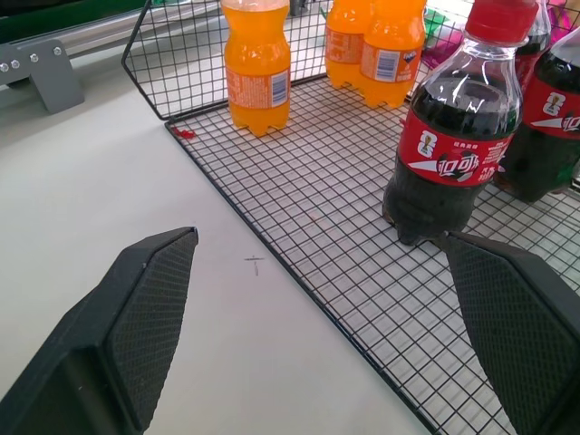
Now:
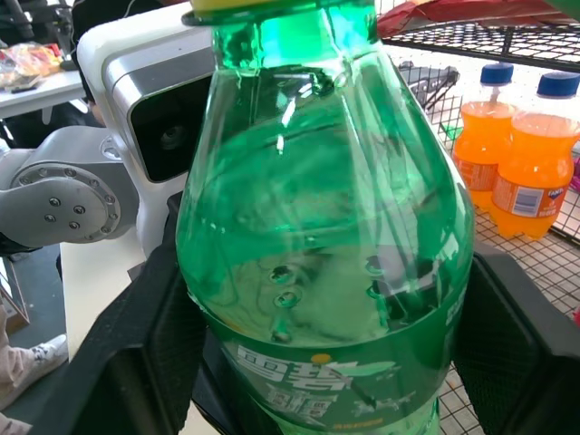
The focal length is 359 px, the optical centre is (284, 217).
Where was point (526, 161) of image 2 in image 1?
[385, 24]
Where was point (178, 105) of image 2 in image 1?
out of view
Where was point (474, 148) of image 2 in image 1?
[344, 18]
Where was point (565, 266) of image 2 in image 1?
hidden
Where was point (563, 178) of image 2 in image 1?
[416, 42]
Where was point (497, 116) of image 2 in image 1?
out of view
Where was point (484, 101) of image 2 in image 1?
out of view
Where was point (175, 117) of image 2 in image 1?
out of view
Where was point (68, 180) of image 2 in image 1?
out of view
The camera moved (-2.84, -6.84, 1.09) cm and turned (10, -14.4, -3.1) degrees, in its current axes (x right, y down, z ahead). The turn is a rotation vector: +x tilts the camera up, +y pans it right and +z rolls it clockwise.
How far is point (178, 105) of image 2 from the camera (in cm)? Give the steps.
Match in image 1: out of view, so can't triangulate
Estimated depth ≈ 10.4 cm
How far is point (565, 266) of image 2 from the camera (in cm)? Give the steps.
Match in image 1: hidden, so can't triangulate
Estimated depth ≈ 32.7 cm
